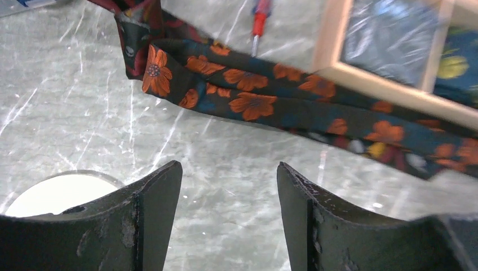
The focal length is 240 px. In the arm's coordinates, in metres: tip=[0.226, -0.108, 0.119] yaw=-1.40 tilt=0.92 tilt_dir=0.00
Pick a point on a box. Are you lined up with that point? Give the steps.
Box: pixel (457, 11)
Where the gripper would land if lowered straight down: (209, 154)
Offset right in the image: about 0.267 m
Offset up in the image: about 0.162 m
Image right, in the arm's axes = (cos(yaw), sin(yaw)) = (cos(-1.40), sin(-1.40)) = (0.170, -0.985)
Image up, in the arm's axes = (-sin(yaw), cos(yaw)) = (0.985, 0.170)
Move = offset right * image right + offset up * image up = 0.267 * (0.170, -0.985) + 0.162 * (0.985, 0.170) = (0.205, -0.235) m
New position = tip + move = (0.226, -0.108) + (0.205, -0.235) = (0.431, -0.343) m
Length of the move = sqrt(0.205^2 + (-0.235)^2) = 0.312 m
Lined up (within 0.02 m)? 0.312 >= 0.02, so no
